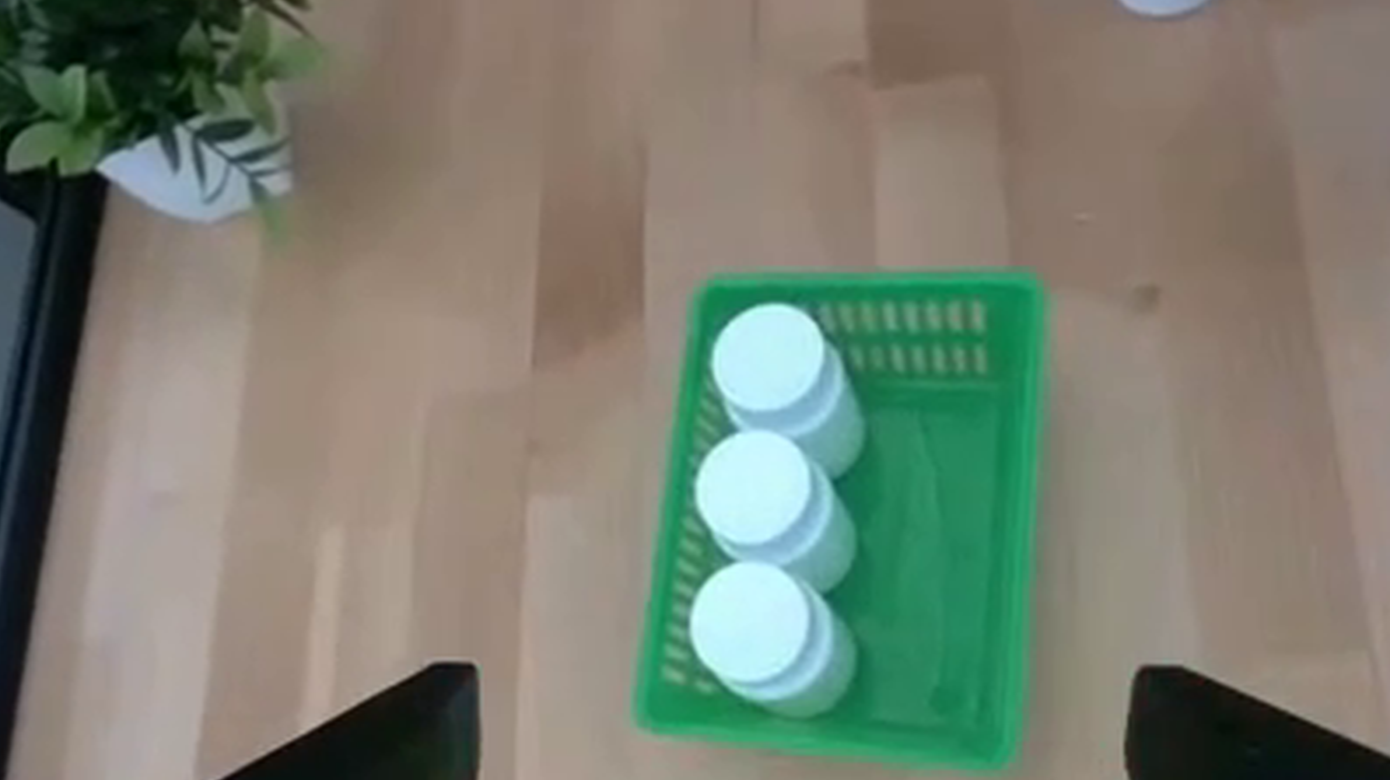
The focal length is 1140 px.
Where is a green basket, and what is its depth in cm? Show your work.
Location: (936, 330)
Opposite edges: (827, 753), (855, 274)
Apparent size = √((855 - 827)² + (753 - 274)²) = 480 px
True size ≈ 15.0 cm
Distance = focal length × true size / apparent size = 1140 × 15.0 / 480 = 35.6 cm
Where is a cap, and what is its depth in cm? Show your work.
Location: (747, 610)
Opposite edges: (691, 624), (810, 624)
Apparent size = 810 - 691 = 119 px
True size ≈ 3.5 cm
Distance = focal length × true size / apparent size = 1140 × 3.5 / 119 = 33.5 cm
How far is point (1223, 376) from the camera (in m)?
0.38
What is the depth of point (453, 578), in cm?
44.9
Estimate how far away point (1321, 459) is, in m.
0.36
